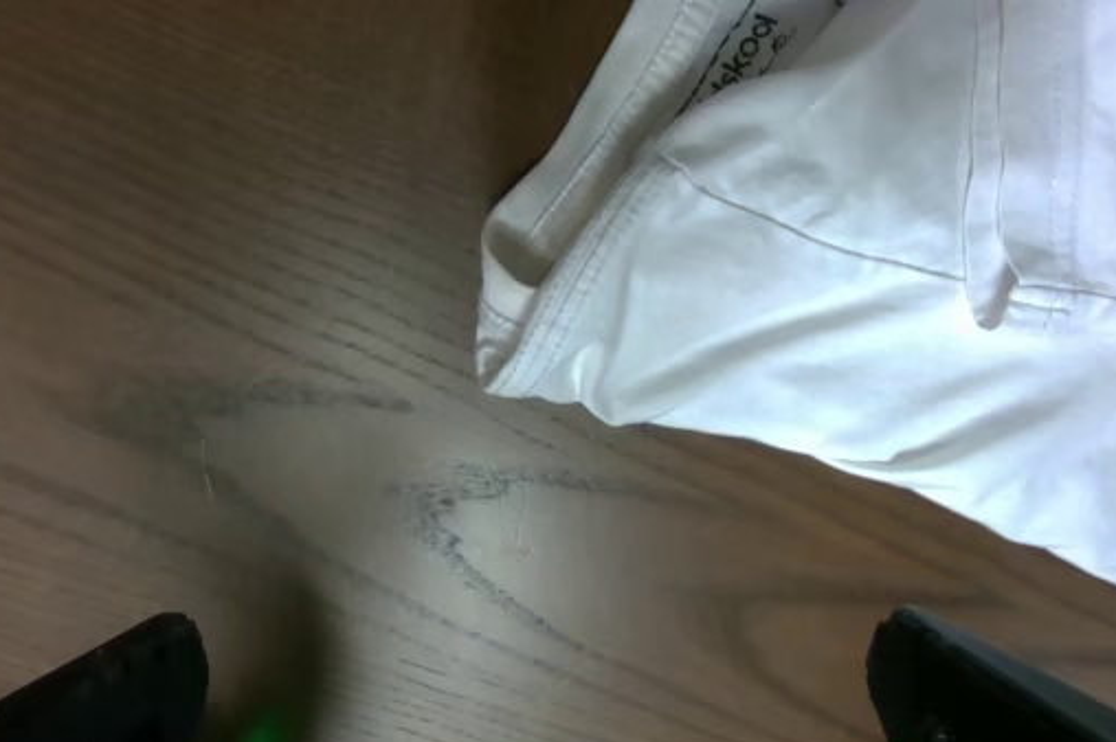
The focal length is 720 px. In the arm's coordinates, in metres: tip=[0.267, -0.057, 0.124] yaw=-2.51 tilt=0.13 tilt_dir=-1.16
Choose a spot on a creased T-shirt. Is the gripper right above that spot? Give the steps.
Creased T-shirt: at (864, 233)
Where the gripper would land: (523, 372)
Error right in the picture ≈ 0.095 m
Error up in the picture ≈ 0.041 m
Picture right, in the arm's axes = (cos(yaw), sin(yaw)) = (cos(-2.51), sin(-2.51)) = (-0.807, -0.590)
Picture up, in the arm's axes = (-sin(yaw), cos(yaw)) = (0.590, -0.807)
Move = error right × picture right + error up × picture up = 0.095 × (-0.807, -0.590) + 0.041 × (0.590, -0.807) = (-0.052, -0.089) m
New position = tip + move = (0.267, -0.057) + (-0.052, -0.089) = (0.215, -0.146) m
Distance to move = √((-0.052)² + (-0.089)²) = 0.103 m
Lined up (within 0.02 m)? 0.103 ≥ 0.02, so no
